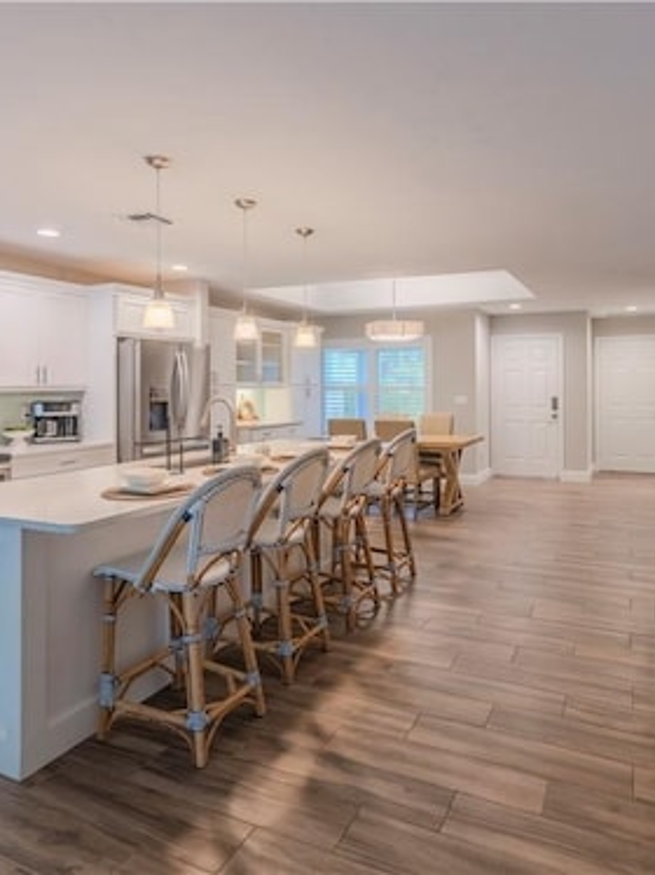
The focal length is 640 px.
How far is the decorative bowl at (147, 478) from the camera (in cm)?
257.8
